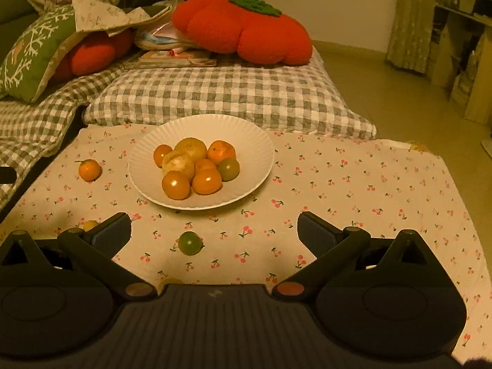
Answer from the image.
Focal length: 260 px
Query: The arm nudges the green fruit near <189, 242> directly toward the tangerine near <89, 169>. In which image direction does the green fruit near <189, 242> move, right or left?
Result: left
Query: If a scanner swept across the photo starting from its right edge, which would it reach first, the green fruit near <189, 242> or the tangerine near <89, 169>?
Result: the green fruit
